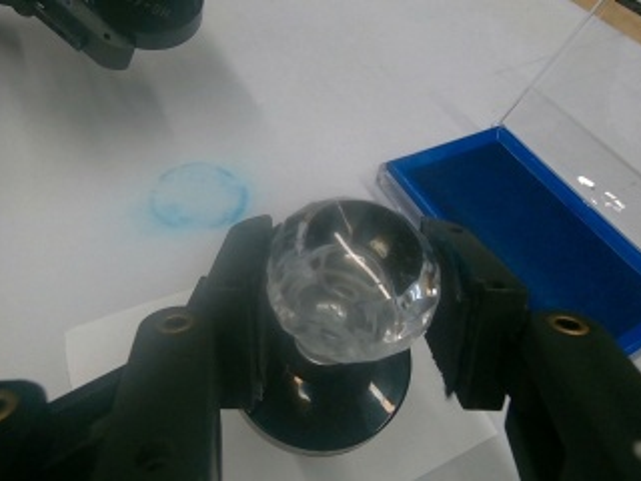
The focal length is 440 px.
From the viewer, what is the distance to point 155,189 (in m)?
0.222

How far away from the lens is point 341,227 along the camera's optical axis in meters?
0.087

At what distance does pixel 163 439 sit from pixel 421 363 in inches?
5.93

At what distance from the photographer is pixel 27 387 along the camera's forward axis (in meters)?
0.060

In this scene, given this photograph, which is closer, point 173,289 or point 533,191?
point 173,289

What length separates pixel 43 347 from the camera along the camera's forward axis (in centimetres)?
16.9

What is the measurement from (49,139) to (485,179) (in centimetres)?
23.7

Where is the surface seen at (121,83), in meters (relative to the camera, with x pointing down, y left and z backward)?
(-0.098, 0.124, -0.266)

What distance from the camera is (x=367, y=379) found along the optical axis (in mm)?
105

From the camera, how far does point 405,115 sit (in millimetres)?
281

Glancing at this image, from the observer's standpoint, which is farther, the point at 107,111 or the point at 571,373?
the point at 107,111

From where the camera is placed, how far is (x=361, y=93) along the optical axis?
0.288m

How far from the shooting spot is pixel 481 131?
0.832ft

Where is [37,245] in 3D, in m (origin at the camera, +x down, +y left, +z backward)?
(0.002, 0.130, -0.195)

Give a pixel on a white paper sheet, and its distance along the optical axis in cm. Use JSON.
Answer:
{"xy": [111, 335], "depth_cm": 17.5}

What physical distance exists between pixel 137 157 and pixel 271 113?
8.4 cm

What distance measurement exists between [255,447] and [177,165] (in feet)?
0.487

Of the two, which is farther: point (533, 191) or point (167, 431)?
point (533, 191)
